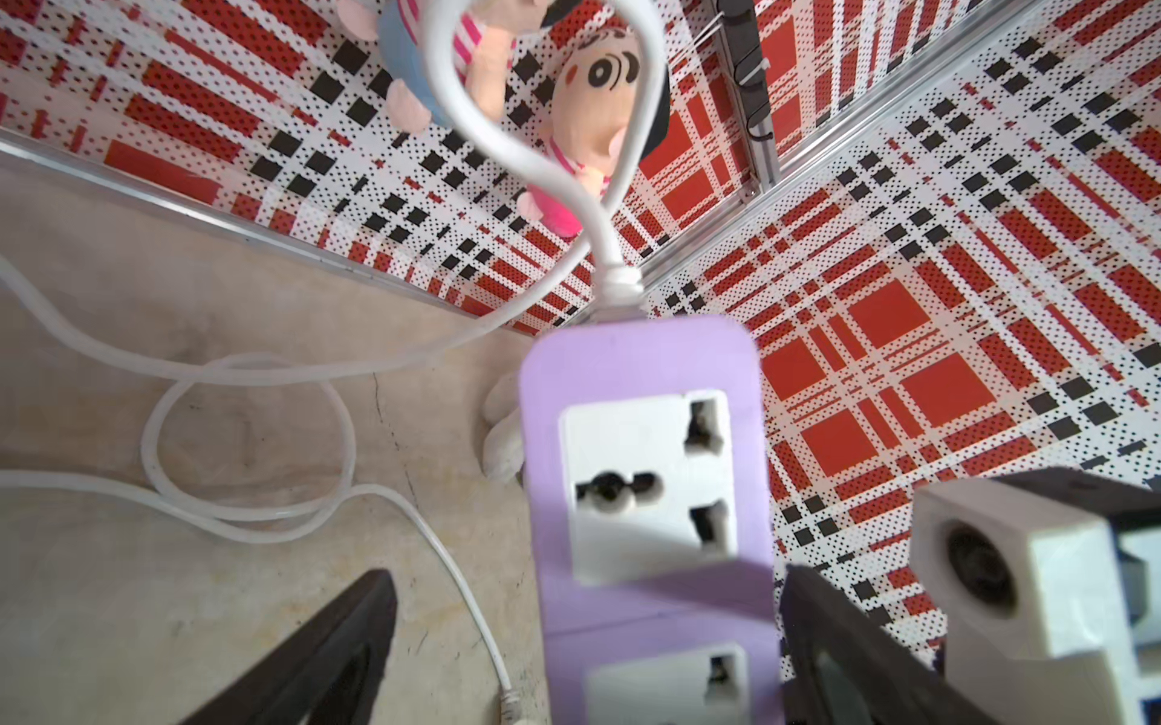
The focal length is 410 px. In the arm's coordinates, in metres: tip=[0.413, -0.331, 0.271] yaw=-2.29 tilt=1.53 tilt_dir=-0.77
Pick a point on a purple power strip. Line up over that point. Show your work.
Purple power strip: pixel (675, 612)
Going straight down, the gripper lands at: (587, 588)
Error right in the image ~ 0.001 m
Error up in the image ~ -0.012 m
Image right, in the arm's axes = (cos(yaw), sin(yaw)) = (cos(-2.29), sin(-2.29)) = (-0.659, -0.752)
Image up, in the arm's axes = (-sin(yaw), cos(yaw)) = (0.752, -0.659)
Move = error right * image right + error up * image up = 0.001 * (-0.659, -0.752) + (-0.012) * (0.752, -0.659) = (-0.010, 0.007) m
Goal = tip + move = (0.413, -0.331) + (-0.010, 0.007) = (0.403, -0.324) m
Distance to move = sqrt((-0.010)**2 + 0.007**2) = 0.012 m
Lined up to begin with (within 0.02 m)? 0.012 < 0.02, so yes
